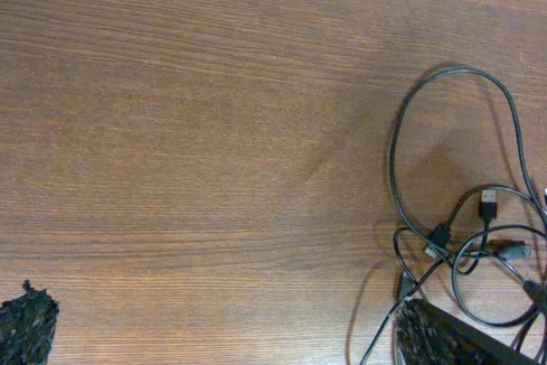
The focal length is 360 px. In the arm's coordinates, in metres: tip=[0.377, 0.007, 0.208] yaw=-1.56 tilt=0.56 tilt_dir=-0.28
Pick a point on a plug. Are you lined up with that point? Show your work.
Plug: pixel (439, 236)
Going straight down, the gripper lands at: (187, 246)
Offset right in the image ≈ 0.242 m
Offset up in the image ≈ 0.008 m
Image right, in the arm's axes = (cos(yaw), sin(yaw)) = (cos(-1.56), sin(-1.56)) = (0.011, -1.000)
Image up, in the arm's axes = (-sin(yaw), cos(yaw)) = (1.000, 0.011)
Move = offset right · image right + offset up · image up = 0.242 · (0.011, -1.000) + 0.008 · (1.000, 0.011) = (0.011, -0.242) m
Target = tip + move = (0.377, 0.007) + (0.011, -0.242) = (0.388, -0.235) m
Length of the move = √(0.011² + (-0.242)²) = 0.242 m
Lined up (within 0.02 m)? 0.242 ≥ 0.02, so no
